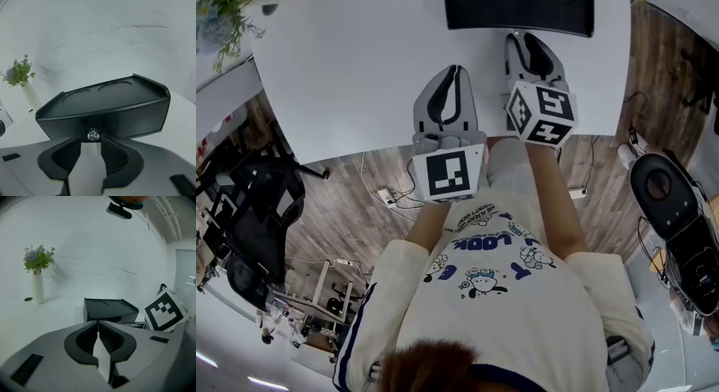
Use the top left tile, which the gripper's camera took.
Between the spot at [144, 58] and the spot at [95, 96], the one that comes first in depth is the spot at [95, 96].
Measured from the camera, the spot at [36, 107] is 31.8 cm away.
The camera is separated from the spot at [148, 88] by 12.4 cm.
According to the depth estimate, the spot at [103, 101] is 12.1 cm from the camera.
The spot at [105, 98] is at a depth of 12.6 cm.
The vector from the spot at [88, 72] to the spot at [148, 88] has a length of 31.5 cm.
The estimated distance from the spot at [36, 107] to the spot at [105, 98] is 40.5 cm.
